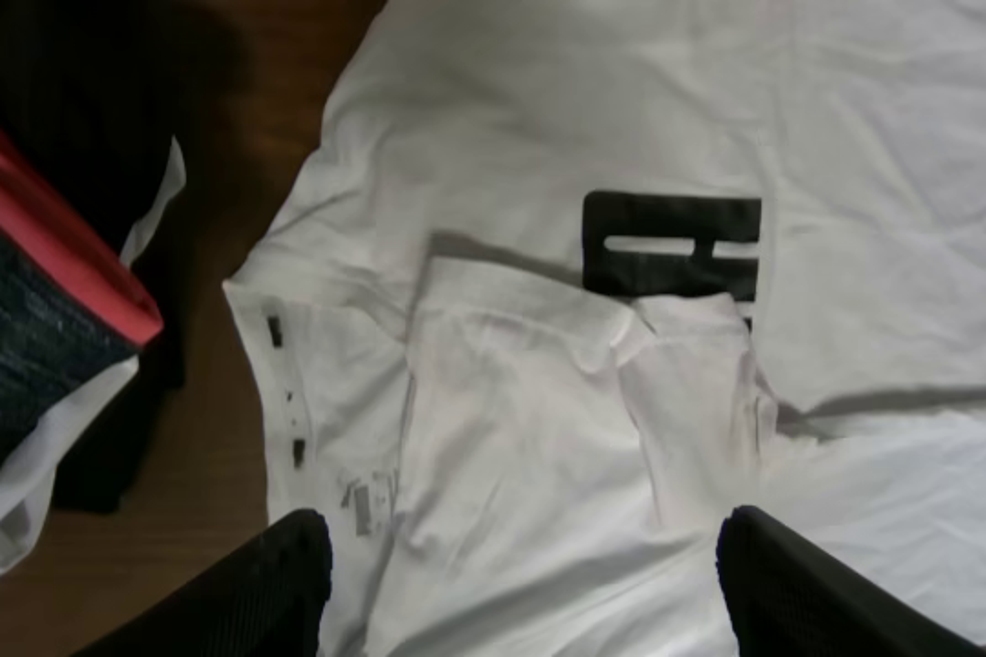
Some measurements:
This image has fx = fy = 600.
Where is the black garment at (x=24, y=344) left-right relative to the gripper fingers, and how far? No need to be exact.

left 0.12 m

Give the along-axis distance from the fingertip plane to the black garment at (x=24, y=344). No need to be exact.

0.06 m

